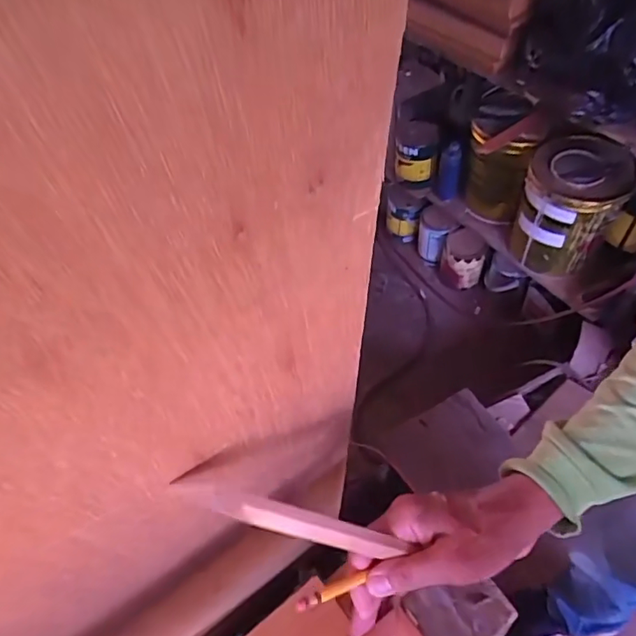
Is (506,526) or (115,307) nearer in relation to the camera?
(115,307)

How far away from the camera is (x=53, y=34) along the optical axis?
10.6cm

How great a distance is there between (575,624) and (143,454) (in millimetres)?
1093

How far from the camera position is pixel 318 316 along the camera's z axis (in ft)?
0.944

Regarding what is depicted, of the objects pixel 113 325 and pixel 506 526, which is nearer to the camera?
pixel 113 325

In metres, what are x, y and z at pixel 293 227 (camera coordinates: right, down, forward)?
(-0.010, -0.037, 0.209)

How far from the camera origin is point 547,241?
5.639 ft

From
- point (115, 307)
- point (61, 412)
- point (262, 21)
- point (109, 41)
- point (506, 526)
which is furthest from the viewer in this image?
point (506, 526)

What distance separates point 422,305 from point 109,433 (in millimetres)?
1989

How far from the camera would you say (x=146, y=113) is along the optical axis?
13.2 centimetres

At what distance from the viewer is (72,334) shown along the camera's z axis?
17.0cm

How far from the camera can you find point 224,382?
0.883 ft

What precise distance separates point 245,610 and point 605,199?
4.895 feet

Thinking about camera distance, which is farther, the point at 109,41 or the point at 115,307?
the point at 115,307

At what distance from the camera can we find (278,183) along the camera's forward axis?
0.604 feet

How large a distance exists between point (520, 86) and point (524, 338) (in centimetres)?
93.5

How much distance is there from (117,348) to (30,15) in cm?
11.7

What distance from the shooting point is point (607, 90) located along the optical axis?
1232 mm

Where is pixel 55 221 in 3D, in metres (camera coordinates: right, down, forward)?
(-0.070, -0.026, 0.136)

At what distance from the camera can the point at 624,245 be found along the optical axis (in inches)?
72.38

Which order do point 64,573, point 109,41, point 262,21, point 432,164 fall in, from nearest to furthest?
point 109,41
point 262,21
point 64,573
point 432,164

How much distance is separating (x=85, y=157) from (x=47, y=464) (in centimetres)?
14.5

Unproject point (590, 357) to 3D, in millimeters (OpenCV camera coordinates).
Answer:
(885, 128, 1673)
